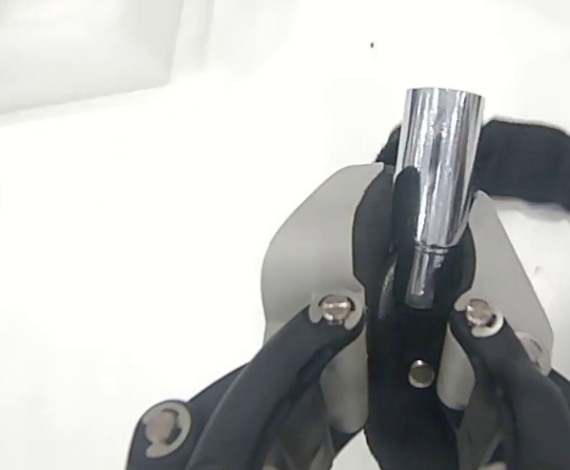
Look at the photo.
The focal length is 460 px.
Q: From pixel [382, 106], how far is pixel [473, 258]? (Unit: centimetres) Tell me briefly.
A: That's roughly 15.7cm.
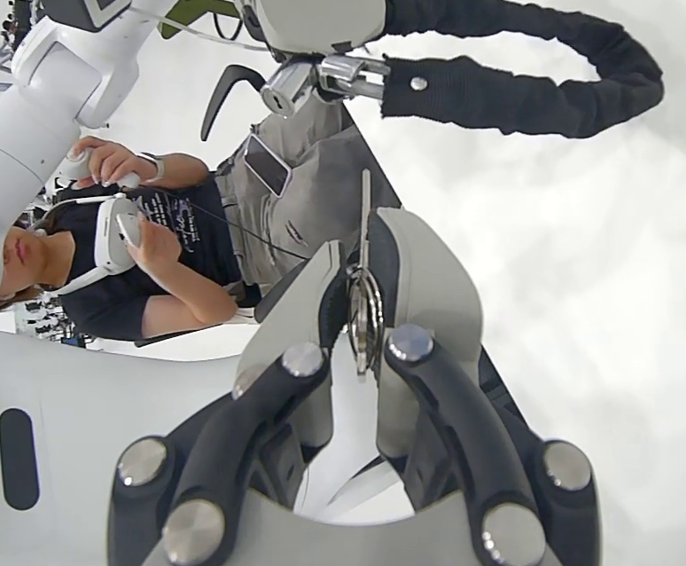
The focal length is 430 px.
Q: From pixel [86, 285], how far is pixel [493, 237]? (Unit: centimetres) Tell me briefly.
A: That's roughly 77.3cm.
